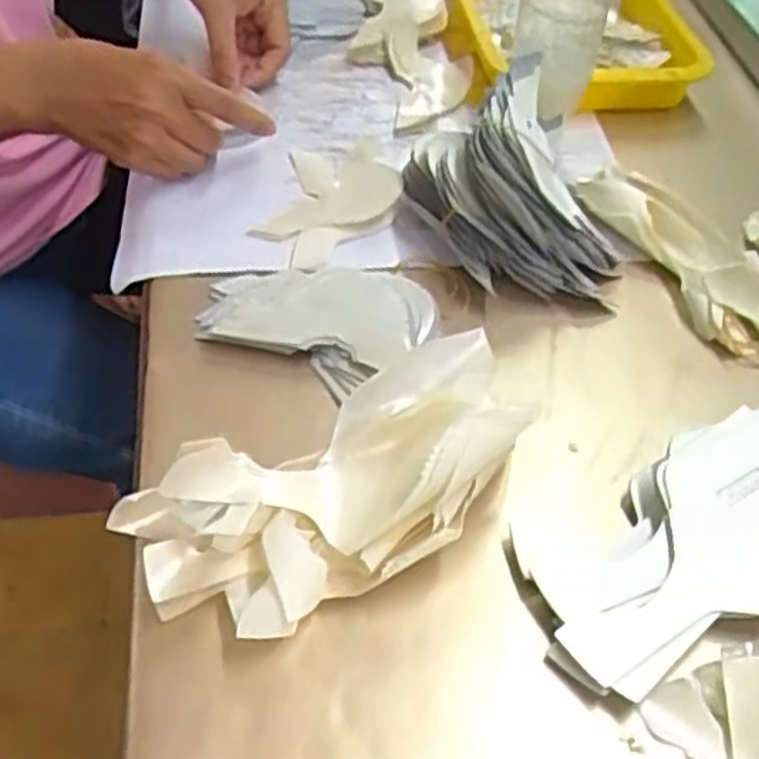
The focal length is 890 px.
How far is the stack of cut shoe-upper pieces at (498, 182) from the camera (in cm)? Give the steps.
Opposite edges: (506, 73), (606, 308)
Physical size ≈ 17.3 cm
Size in pixels = √((606 - 506)² + (308 - 73)²) = 255 px
Distance = focal length · physical size / size in pixels = 890 · 17.3 / 255 = 60.4 cm
